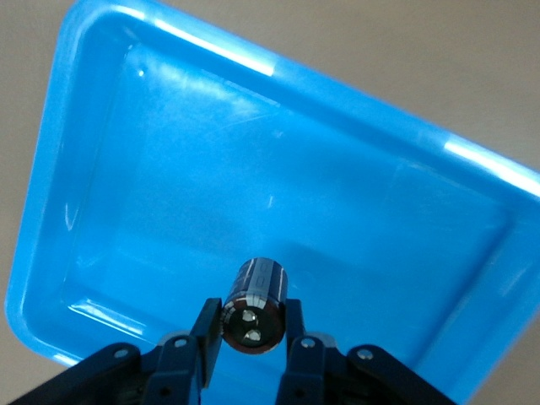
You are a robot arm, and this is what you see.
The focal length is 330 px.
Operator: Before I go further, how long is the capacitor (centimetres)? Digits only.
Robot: 5.0
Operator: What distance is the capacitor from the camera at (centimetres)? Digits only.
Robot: 14.2
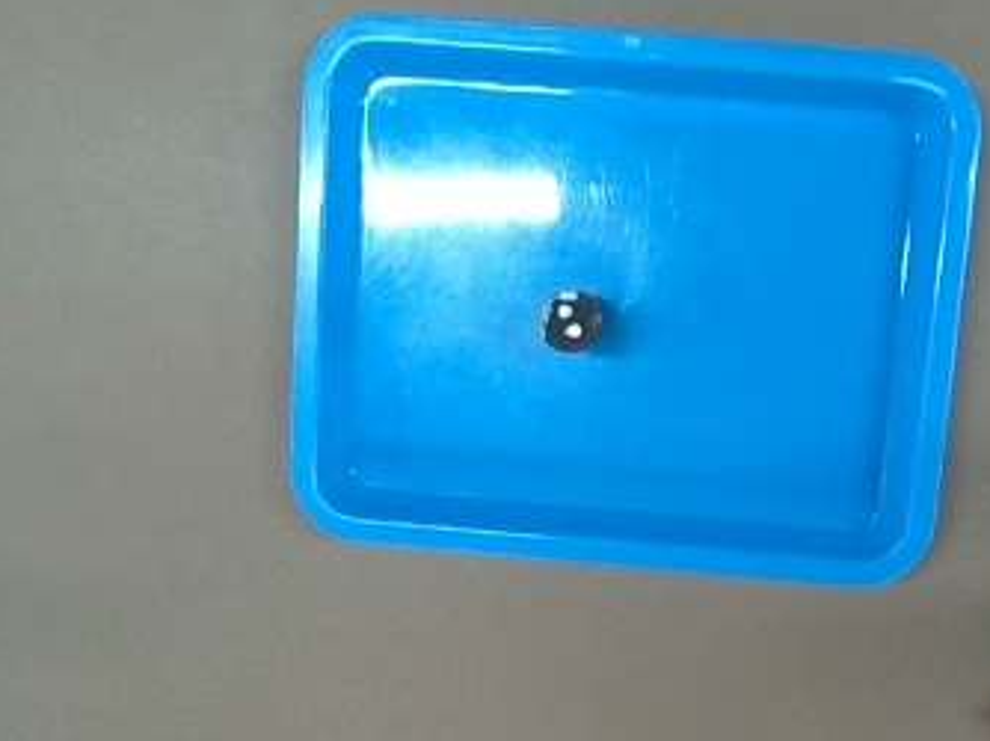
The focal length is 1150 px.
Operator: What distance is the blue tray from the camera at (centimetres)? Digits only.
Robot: 59.3
